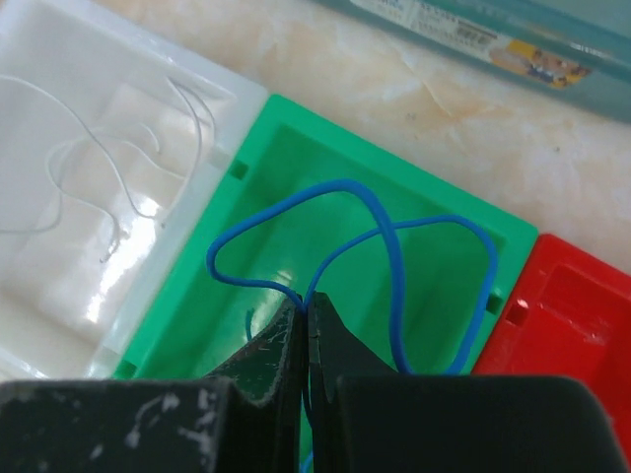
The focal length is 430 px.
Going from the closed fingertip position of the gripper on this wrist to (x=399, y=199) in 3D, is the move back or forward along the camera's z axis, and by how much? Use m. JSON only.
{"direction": "forward", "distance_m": 0.032}

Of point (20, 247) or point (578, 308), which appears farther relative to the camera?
point (20, 247)

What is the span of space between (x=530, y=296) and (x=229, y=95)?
143 millimetres

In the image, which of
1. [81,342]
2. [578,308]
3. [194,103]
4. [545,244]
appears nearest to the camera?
[545,244]

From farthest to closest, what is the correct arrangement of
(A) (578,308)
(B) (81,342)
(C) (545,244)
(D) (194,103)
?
(B) (81,342), (A) (578,308), (D) (194,103), (C) (545,244)

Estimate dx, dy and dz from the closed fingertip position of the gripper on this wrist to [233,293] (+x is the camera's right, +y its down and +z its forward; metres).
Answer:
(-0.044, 0.010, 0.091)

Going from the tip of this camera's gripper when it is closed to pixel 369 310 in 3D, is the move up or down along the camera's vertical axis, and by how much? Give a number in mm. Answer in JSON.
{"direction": "down", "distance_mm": 20}

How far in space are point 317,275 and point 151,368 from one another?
0.322 ft

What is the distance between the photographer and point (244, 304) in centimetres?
24.1

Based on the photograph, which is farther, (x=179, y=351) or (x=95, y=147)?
(x=95, y=147)

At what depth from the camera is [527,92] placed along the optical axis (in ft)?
0.817

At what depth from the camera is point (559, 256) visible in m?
0.162

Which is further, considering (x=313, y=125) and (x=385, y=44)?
(x=385, y=44)

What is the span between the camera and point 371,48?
255 mm

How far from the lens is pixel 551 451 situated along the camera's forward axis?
30 mm

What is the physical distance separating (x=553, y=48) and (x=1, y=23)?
231mm

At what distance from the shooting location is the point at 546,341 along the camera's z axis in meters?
0.232

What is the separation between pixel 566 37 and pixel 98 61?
215mm

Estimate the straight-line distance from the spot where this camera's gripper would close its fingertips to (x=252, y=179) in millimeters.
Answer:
55

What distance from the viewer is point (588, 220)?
241mm

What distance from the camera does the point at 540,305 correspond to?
0.766 ft

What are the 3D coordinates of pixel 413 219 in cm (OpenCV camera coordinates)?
(4.4, -0.8, 19.2)

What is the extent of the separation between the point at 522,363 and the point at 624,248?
89mm

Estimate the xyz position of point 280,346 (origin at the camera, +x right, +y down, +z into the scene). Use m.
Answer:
(-0.008, 0.024, 0.093)

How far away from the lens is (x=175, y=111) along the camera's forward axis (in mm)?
252

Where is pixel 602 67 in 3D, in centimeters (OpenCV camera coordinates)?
(11.7, -6.9, 17.0)

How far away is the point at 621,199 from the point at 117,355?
0.273 m
